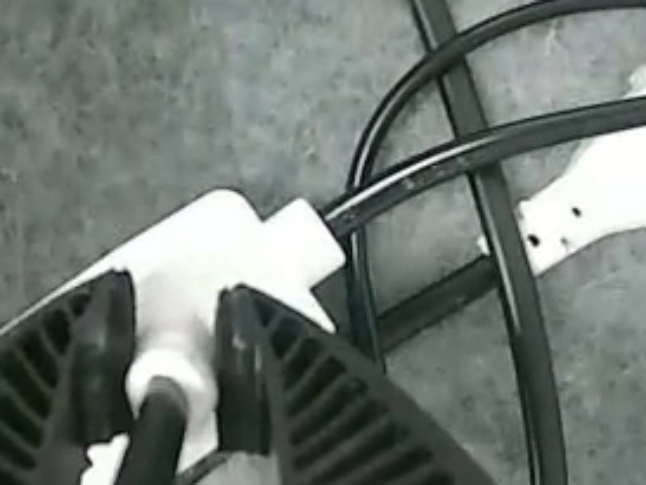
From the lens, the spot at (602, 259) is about sixteen centimetres away.
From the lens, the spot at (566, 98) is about sixteen centimetres away.
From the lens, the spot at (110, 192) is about fifteen centimetres away.
